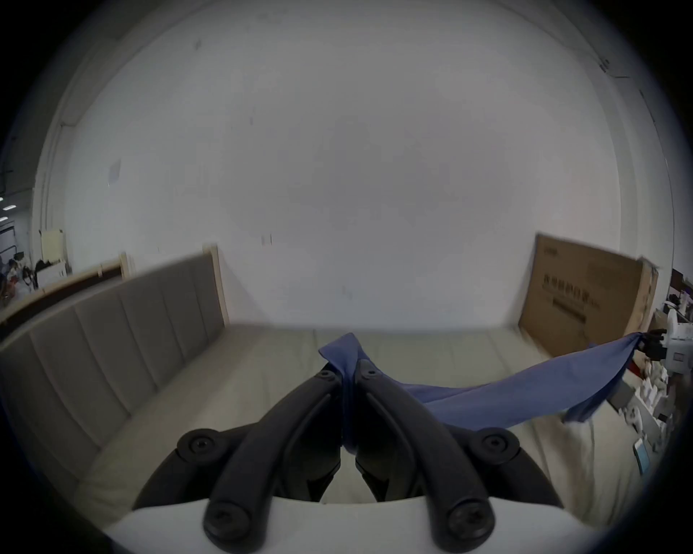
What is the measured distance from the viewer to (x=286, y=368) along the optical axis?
0.600 metres

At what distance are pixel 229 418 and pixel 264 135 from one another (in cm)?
99.0

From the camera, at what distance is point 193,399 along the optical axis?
406 mm

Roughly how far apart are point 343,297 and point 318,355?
266mm

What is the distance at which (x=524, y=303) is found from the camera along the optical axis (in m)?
0.802

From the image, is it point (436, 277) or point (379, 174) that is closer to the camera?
point (379, 174)

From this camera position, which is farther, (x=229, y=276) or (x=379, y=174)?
(x=229, y=276)

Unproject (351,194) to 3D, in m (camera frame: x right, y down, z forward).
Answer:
(0.017, -0.315, 0.735)

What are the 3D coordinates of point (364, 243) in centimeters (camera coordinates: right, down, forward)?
(6.7, -13.3, 78.3)

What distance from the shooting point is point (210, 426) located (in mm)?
341

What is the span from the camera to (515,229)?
2.375ft

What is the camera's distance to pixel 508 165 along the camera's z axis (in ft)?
2.107

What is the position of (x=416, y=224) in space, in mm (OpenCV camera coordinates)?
(270, -206, 753)

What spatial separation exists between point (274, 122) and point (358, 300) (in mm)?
838

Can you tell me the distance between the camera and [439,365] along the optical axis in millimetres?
606

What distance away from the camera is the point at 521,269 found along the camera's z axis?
0.773 metres

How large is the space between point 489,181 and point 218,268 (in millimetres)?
1266

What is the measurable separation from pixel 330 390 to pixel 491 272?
97.2 cm

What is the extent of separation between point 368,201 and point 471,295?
24.10 inches

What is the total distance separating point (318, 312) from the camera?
86.9 centimetres

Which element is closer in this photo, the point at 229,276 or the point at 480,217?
the point at 480,217
